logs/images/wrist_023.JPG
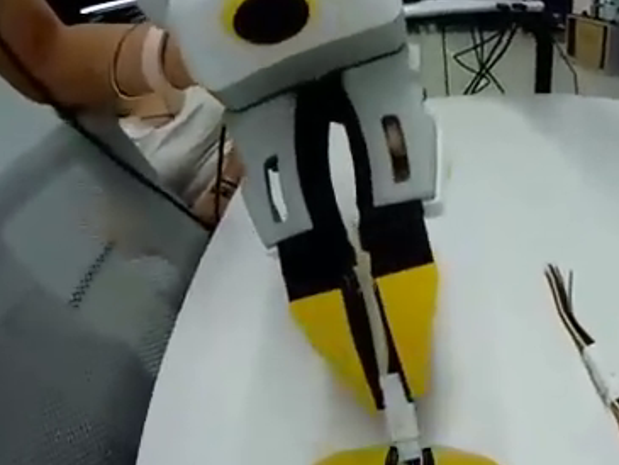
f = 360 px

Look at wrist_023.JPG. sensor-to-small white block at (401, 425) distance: 11.2 cm
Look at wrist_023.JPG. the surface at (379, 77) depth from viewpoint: 12.2 cm
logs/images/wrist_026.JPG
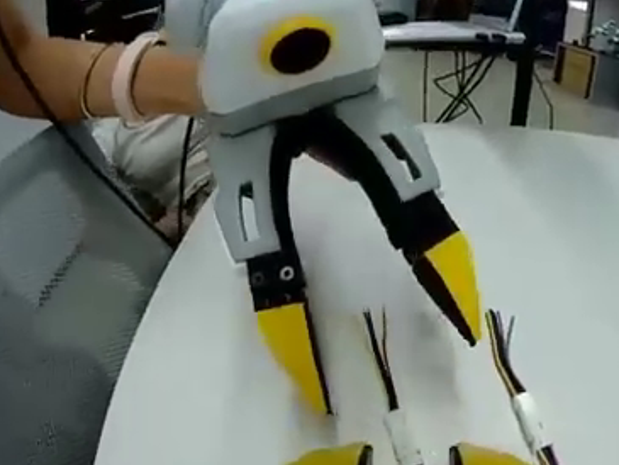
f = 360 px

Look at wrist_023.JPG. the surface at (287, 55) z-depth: 10.9 cm
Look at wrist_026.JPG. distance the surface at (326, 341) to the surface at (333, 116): 13.0 cm
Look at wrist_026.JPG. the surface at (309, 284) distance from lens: 25.6 cm
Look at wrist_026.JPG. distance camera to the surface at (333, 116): 15.7 cm
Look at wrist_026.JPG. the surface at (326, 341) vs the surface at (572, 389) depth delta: 6.7 cm
